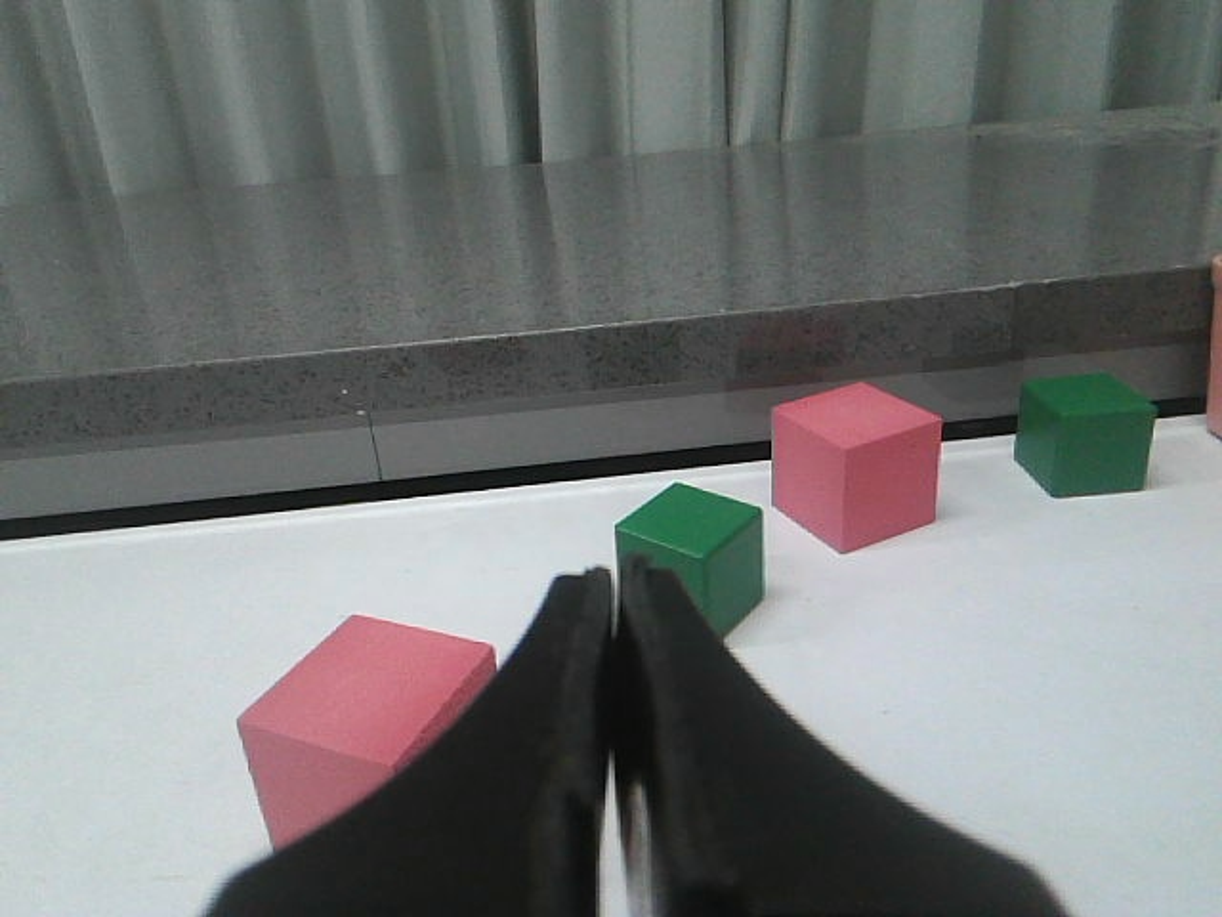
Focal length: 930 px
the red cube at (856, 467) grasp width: 82 mm
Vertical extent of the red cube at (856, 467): 58 mm
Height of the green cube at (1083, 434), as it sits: 49 mm
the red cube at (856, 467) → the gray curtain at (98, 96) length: 991 mm
